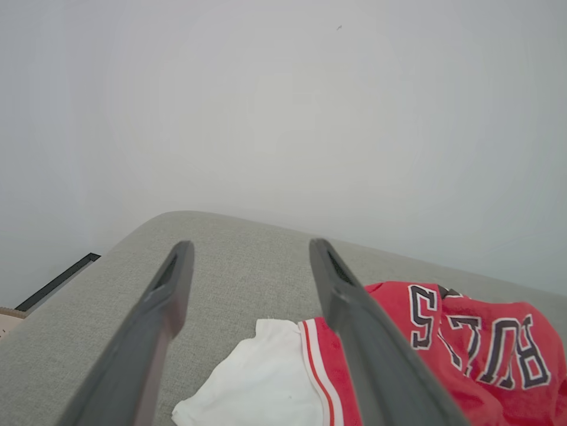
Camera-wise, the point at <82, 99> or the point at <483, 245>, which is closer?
point at <82, 99>
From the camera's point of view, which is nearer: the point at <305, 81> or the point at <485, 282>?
point at <485, 282>
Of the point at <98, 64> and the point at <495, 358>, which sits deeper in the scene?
point at <98, 64>
